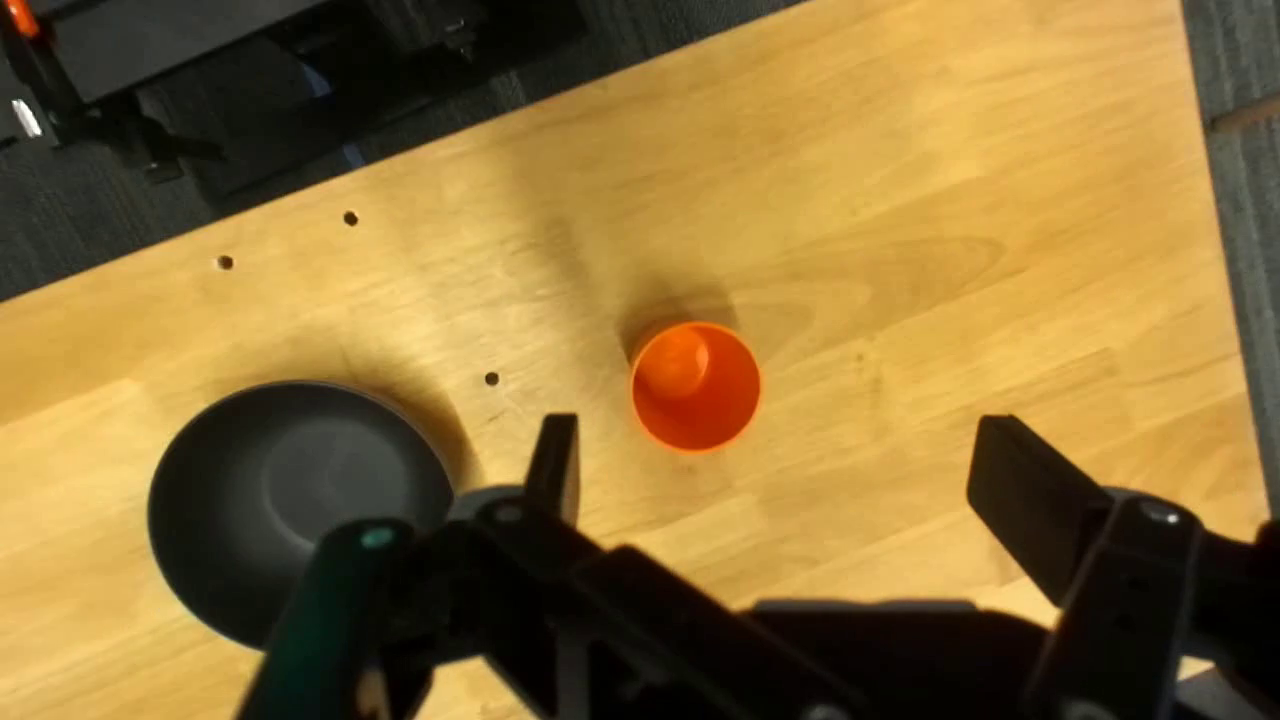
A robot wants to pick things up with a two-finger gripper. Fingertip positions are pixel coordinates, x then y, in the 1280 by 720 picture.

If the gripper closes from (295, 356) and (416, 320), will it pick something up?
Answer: No

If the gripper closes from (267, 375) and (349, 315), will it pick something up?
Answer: No

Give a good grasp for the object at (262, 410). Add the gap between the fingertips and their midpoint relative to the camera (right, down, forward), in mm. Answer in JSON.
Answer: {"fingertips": [[220, 379], [281, 453]], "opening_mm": 57, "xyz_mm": [-240, 33, 451]}

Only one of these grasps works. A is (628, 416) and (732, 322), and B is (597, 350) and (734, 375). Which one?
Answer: A

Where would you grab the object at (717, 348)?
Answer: [[683, 393], [753, 442]]

